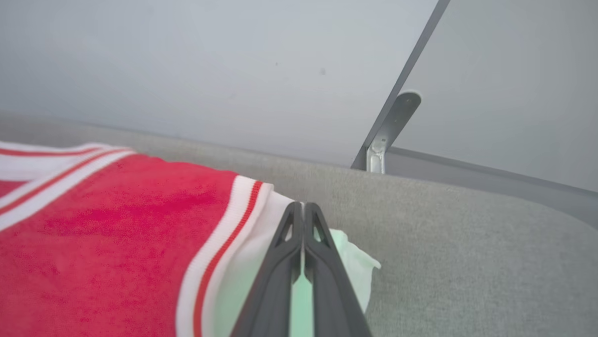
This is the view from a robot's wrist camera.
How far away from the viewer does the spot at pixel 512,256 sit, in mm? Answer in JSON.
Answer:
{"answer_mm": 213}
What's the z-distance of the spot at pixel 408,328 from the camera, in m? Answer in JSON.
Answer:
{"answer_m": 0.173}
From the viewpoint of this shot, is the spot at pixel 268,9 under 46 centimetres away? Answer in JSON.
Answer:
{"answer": true}
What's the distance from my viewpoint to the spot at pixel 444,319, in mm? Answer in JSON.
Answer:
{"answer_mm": 179}
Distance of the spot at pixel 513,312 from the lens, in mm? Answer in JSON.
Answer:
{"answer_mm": 188}
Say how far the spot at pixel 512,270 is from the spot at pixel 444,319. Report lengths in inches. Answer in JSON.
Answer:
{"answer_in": 3.3}
